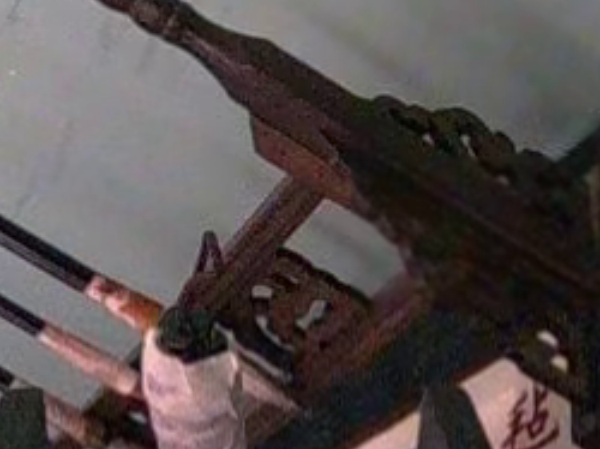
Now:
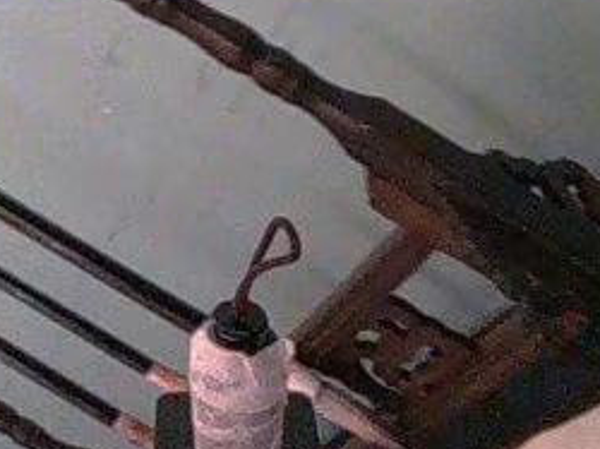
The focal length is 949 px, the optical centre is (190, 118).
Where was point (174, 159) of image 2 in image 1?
[79, 121]
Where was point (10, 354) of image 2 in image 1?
out of view
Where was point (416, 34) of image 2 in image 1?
out of view
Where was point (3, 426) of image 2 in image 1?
out of view
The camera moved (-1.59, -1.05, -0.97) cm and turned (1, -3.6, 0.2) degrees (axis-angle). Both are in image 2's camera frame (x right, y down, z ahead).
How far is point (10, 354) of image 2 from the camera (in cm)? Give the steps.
Match in image 1: out of view, so can't triangulate
Depth by eye ~ 37.1 cm
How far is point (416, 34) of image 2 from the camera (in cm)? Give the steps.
Match in image 1: out of view, so can't triangulate
Depth by eye ~ 36.7 cm
